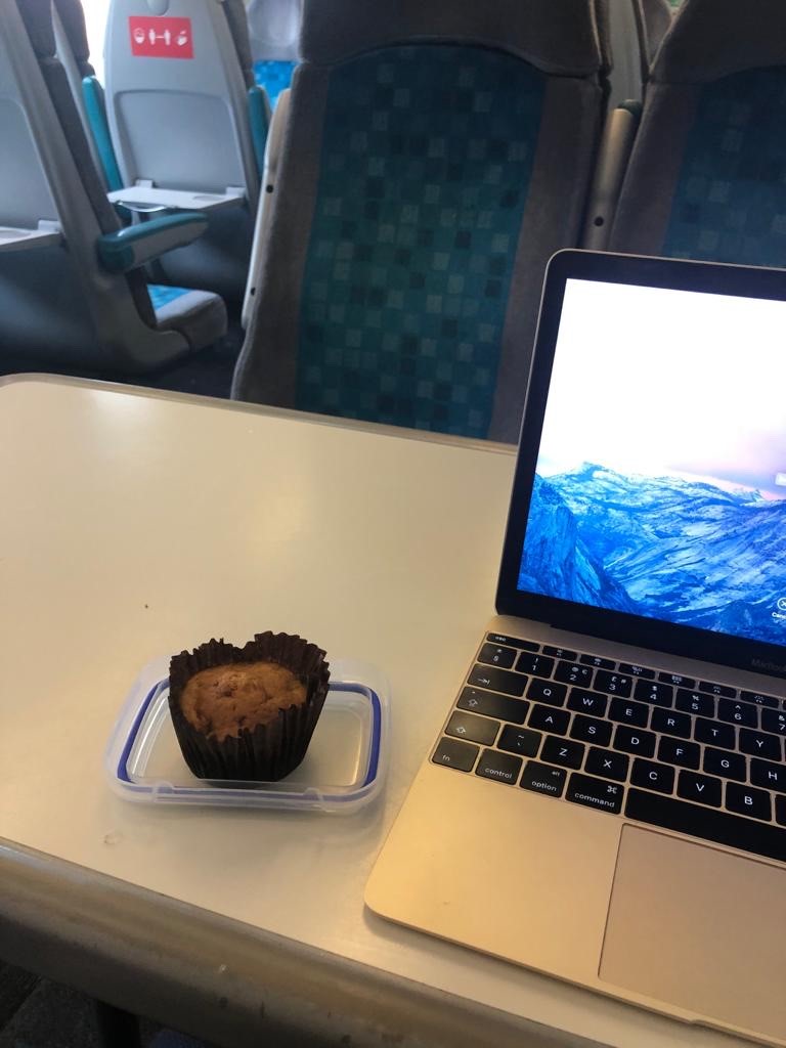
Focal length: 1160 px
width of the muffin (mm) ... 68
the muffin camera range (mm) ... 513
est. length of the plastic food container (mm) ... 129
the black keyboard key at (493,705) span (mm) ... 33
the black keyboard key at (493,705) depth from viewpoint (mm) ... 552
